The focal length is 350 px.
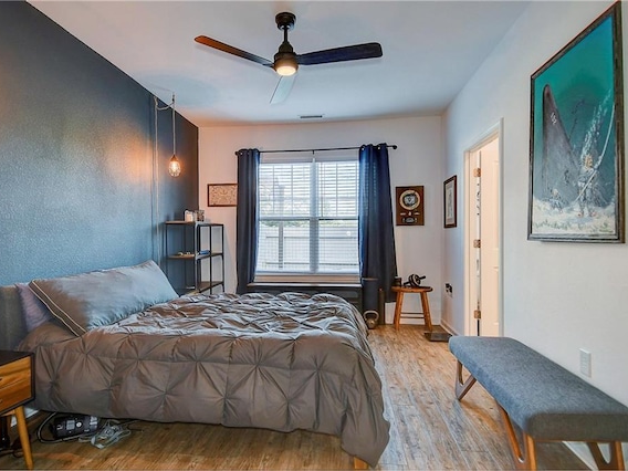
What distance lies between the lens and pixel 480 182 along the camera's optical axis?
3.78m

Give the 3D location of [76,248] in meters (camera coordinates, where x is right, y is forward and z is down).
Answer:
(-1.89, 2.73, 0.10)

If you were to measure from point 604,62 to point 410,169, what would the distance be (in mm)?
3181

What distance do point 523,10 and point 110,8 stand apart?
2.87 meters

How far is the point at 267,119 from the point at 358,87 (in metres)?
1.53

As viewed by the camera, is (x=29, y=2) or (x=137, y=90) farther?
(x=137, y=90)

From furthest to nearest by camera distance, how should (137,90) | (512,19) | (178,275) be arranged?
(178,275) > (137,90) > (512,19)

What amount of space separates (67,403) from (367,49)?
276 cm

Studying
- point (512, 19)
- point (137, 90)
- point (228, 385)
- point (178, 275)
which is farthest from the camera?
point (178, 275)

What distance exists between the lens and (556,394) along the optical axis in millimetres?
1692

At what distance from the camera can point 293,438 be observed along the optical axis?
213 cm

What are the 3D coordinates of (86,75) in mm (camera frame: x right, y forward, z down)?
(-1887, 2853, -1327)

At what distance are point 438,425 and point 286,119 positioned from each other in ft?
13.1

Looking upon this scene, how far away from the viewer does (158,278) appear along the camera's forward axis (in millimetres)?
3128

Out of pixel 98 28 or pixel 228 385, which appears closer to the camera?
pixel 228 385

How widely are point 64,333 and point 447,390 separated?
273 cm

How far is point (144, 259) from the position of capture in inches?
145

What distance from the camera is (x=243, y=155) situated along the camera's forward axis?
16.3ft

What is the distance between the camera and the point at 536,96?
2.33m

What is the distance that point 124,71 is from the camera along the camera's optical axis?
329cm

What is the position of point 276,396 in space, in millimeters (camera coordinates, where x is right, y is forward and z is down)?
(-197, 1851, 849)

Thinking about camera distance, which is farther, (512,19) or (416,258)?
(416,258)

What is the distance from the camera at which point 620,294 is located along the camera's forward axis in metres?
1.66
